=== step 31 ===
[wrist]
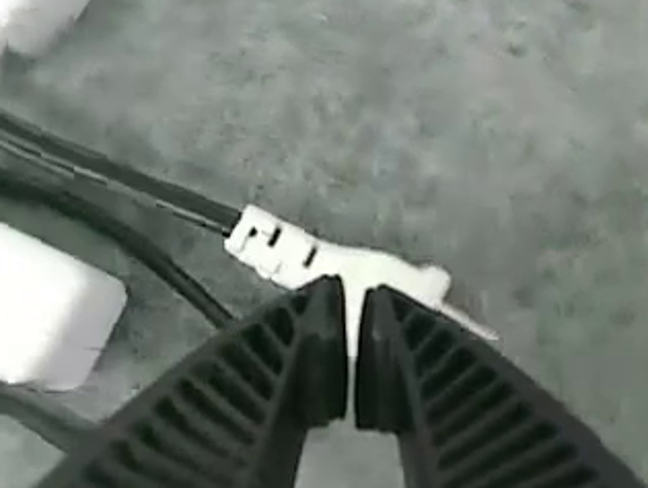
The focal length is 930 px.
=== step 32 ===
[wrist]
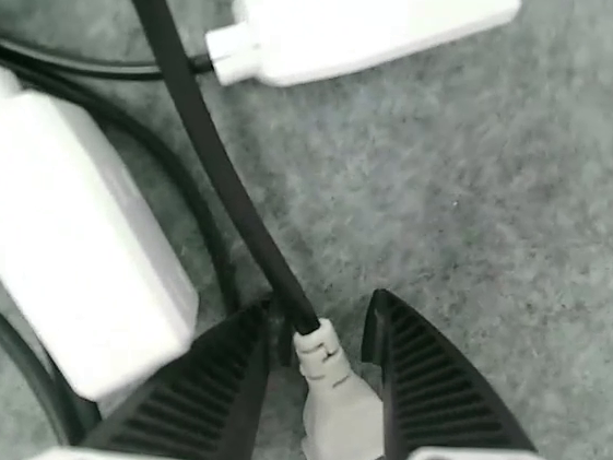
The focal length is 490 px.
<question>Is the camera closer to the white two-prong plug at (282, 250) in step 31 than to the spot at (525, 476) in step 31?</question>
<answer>No</answer>
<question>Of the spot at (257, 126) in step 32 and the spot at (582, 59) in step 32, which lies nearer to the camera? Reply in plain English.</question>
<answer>The spot at (257, 126) in step 32, I think.</answer>
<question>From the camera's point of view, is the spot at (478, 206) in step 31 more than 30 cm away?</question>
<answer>No</answer>
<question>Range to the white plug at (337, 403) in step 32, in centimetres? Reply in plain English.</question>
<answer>About 12.6 cm from the camera.</answer>
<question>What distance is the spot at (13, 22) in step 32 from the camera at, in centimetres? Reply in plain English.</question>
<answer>About 11.0 cm from the camera.</answer>
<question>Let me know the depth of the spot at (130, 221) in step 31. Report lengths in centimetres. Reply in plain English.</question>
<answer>Its depth is about 19.1 cm.</answer>
